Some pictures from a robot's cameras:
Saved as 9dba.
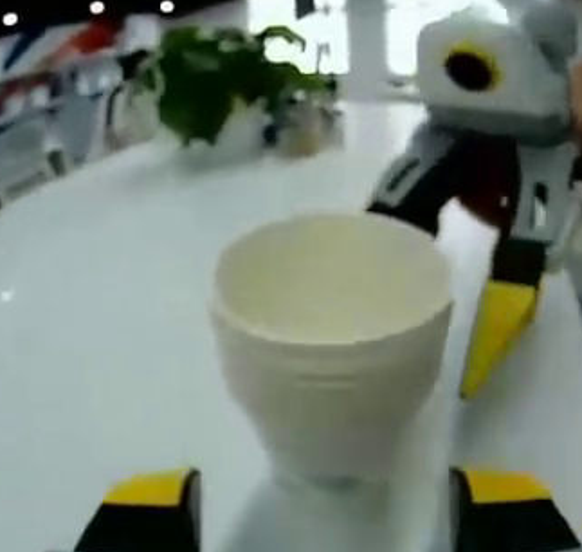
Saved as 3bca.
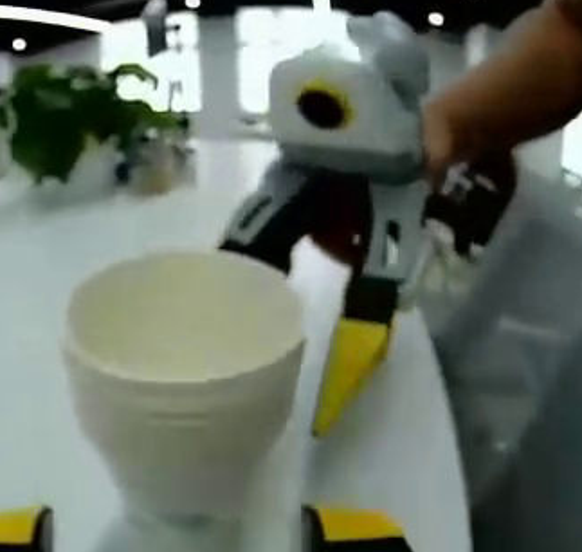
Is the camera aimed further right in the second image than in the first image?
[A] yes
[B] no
A
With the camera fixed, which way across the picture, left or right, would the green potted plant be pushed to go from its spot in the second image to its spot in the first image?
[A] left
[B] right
B
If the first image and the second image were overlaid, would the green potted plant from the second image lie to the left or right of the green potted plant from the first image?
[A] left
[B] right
A
